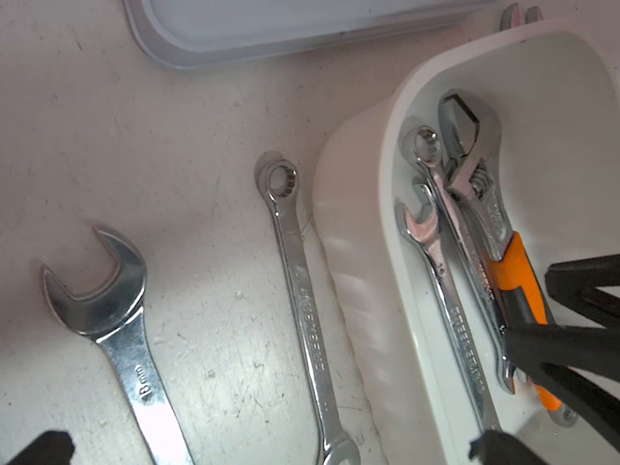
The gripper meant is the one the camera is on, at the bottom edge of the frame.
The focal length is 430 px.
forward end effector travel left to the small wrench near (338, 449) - 7.3 cm
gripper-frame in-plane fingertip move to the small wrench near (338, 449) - right 3.2 cm, down 9.8 cm
